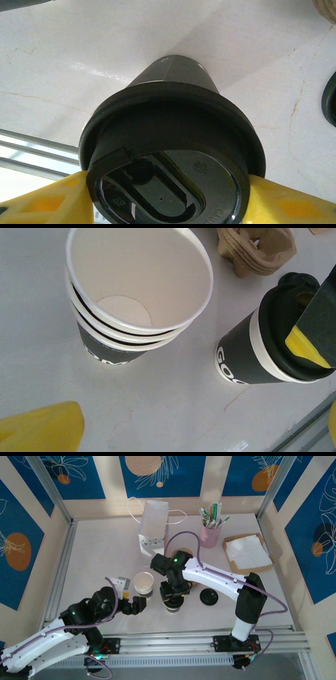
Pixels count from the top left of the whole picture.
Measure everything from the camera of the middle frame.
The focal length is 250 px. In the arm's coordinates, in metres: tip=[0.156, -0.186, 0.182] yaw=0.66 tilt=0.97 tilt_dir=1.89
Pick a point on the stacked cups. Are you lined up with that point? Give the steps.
Stacked cups: pixel (135, 278)
Going straight down, the gripper lands at: (125, 427)
Gap right in the image: about -0.019 m (measured in the arm's xy plane; from this camera angle, the point appears right of the landing spot)
Gap up in the image: about 0.121 m
Image right, in the arm's axes = (cos(yaw), sin(yaw)) = (cos(0.66), sin(0.66)) = (0.790, 0.613)
Image up, in the arm's axes = (-sin(yaw), cos(yaw)) = (-0.613, 0.790)
Move = gap right * image right + gap up * image up = -0.019 * (0.790, 0.613) + 0.121 * (-0.613, 0.790) = (-0.089, 0.084) m
Target = tip + move = (0.156, -0.186) + (-0.089, 0.084) = (0.067, -0.102) m
Length of the move = sqrt((-0.089)^2 + 0.084^2) = 0.122 m
Lined up (within 0.02 m)? 0.122 >= 0.02, so no
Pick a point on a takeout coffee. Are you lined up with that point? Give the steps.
Takeout coffee: pixel (242, 353)
Going straight down, the gripper lands at: (125, 427)
Gap right in the image: about 0.091 m
Gap up in the image: about 0.066 m
Image right, in the arm's axes = (cos(yaw), sin(yaw)) = (cos(0.66), sin(0.66)) = (0.790, 0.613)
Image up, in the arm's axes = (-sin(yaw), cos(yaw)) = (-0.613, 0.790)
Move = gap right * image right + gap up * image up = 0.091 * (0.790, 0.613) + 0.066 * (-0.613, 0.790) = (0.031, 0.108) m
Target = tip + move = (0.156, -0.186) + (0.031, 0.108) = (0.187, -0.078) m
Length of the move = sqrt(0.031^2 + 0.108^2) = 0.112 m
Lined up (within 0.02 m)? 0.112 >= 0.02, so no
